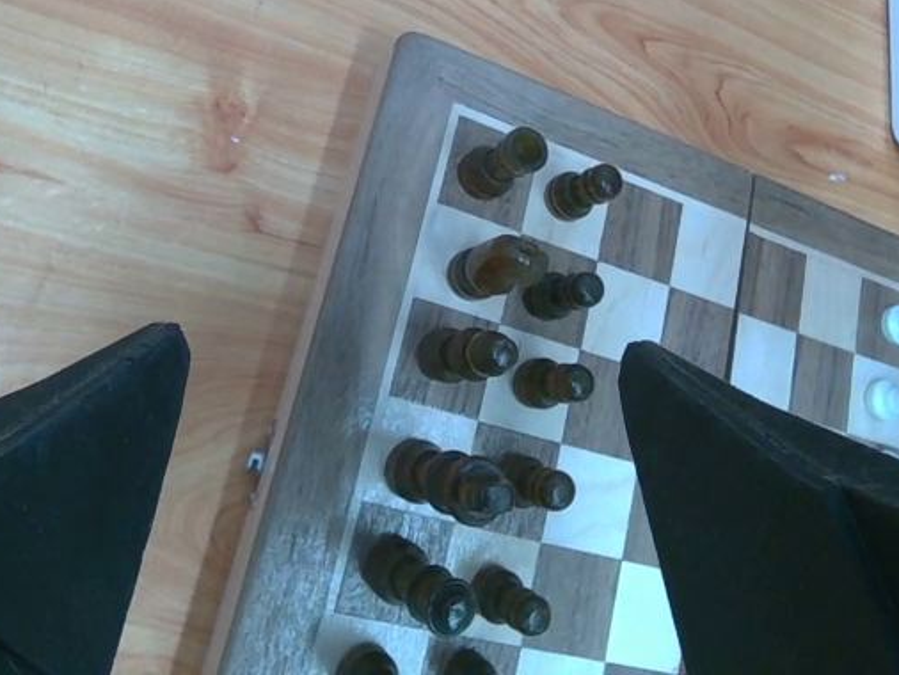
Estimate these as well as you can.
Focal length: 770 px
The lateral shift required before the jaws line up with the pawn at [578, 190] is 54 millimeters right.
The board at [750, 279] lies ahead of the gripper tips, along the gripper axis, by 91 millimeters.
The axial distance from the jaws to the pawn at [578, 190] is 87 millimeters.
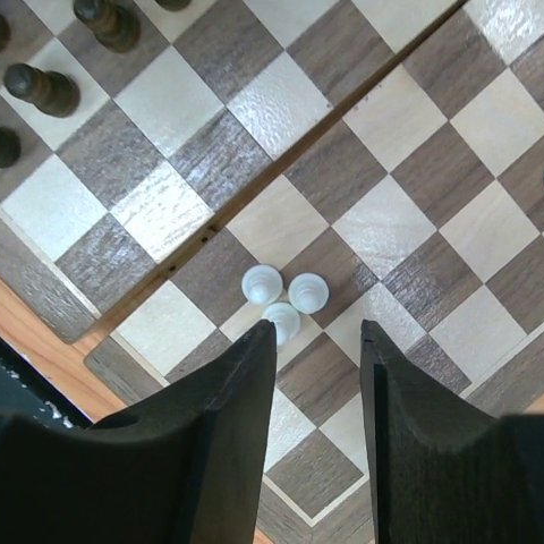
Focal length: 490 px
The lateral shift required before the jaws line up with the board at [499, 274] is 72 millimeters right.
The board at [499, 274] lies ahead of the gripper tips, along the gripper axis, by 45 millimeters.
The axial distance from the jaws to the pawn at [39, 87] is 67 millimeters.
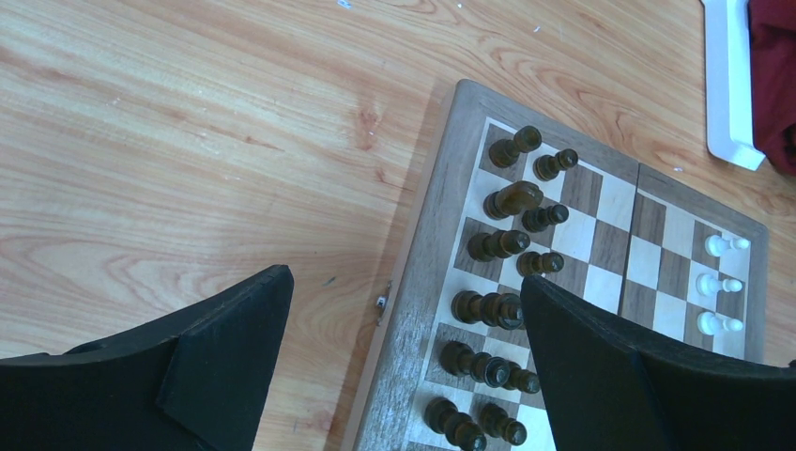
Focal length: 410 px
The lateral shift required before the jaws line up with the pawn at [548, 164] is 84 millimeters right.
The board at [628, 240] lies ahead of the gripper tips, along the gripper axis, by 87 millimeters.
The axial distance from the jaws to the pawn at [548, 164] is 104 millimeters.
